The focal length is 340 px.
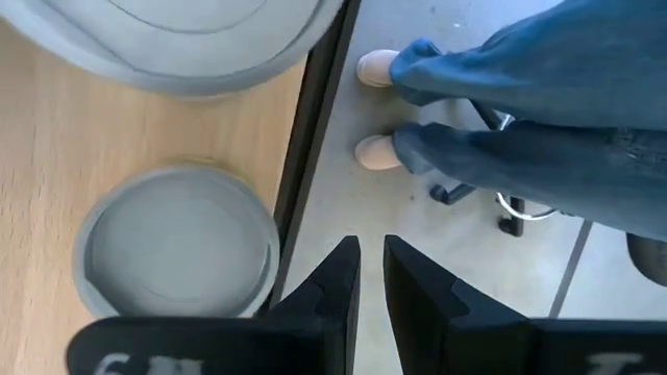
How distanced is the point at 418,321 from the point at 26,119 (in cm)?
14.6

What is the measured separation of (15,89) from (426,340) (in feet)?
0.500

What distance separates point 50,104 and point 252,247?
8.9cm

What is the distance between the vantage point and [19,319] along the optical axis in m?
0.130

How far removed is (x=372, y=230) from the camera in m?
1.190

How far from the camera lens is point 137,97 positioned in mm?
129

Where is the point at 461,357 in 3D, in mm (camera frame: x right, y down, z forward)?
(20, 26, 52)

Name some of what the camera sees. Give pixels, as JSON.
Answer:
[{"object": "grey-topped can", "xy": [179, 244]}]

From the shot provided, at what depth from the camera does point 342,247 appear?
0.310ft

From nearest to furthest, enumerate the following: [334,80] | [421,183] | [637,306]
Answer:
1. [334,80]
2. [421,183]
3. [637,306]

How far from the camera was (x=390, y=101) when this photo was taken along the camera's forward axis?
1.103 m

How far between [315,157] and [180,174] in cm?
9.4

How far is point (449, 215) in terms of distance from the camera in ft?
4.258

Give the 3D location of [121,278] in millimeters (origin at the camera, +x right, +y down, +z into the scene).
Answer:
(-79, 32, 123)

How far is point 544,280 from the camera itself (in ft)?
5.193

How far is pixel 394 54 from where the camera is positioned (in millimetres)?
973

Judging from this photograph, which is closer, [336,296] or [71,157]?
[336,296]

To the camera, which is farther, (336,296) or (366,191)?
(366,191)
